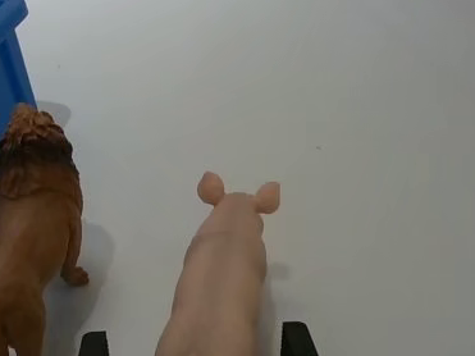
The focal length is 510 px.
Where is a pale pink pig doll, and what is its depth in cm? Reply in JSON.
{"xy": [206, 346], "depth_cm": 14.8}
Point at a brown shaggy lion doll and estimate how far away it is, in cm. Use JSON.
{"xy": [33, 173], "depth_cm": 18.0}
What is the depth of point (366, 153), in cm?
27.3
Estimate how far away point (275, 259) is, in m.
0.227
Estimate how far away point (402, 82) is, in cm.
31.5
